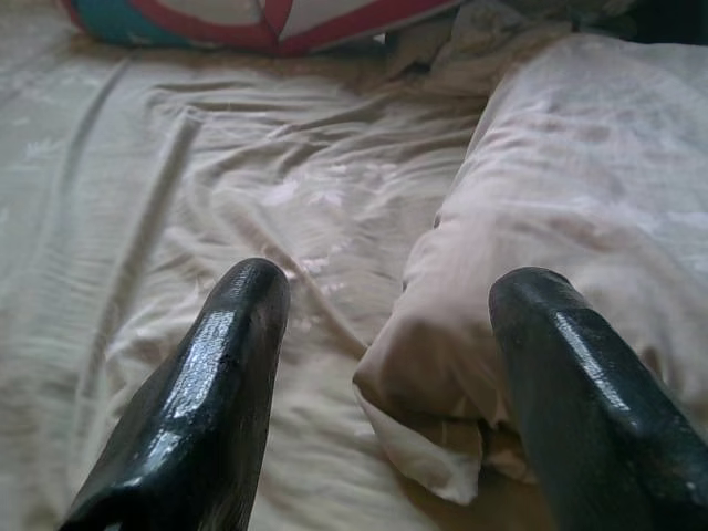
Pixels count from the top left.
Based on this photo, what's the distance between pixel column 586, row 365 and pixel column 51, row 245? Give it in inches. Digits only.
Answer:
21.3
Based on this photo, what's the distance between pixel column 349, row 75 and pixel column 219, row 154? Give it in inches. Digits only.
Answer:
12.4
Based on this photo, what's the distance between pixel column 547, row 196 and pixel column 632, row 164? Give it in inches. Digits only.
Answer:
4.0
